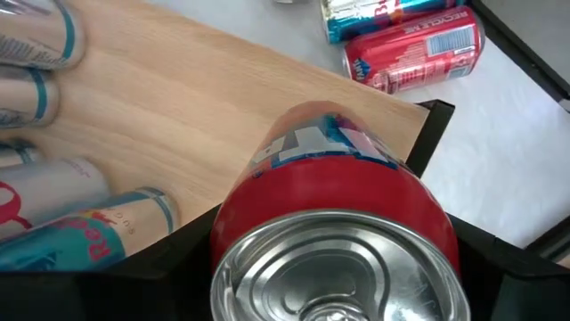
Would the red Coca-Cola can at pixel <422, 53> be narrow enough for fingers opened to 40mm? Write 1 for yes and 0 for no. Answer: 0
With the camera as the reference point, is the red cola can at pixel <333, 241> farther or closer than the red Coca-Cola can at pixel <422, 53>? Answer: Closer.
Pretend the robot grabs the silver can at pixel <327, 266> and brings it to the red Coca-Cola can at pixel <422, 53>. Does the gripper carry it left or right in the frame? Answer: Right.
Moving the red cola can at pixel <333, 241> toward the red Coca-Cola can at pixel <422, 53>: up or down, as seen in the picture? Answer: Up.
